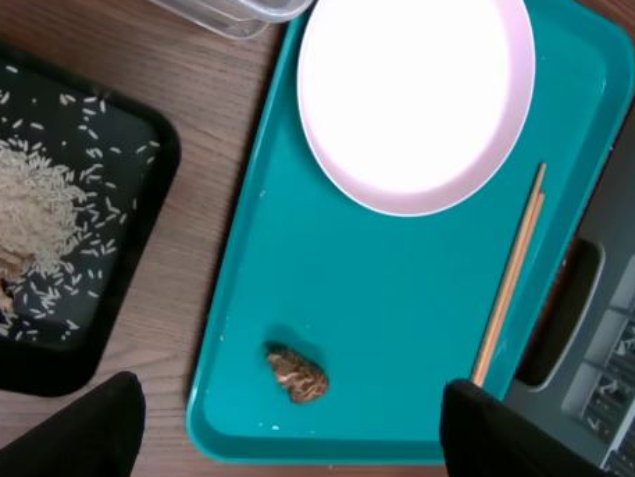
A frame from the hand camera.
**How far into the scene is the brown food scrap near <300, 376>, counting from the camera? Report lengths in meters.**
0.341

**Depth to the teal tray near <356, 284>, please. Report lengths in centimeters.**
36.3

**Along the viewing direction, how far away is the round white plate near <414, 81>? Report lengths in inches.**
12.8

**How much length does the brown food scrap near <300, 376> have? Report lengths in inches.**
1.9

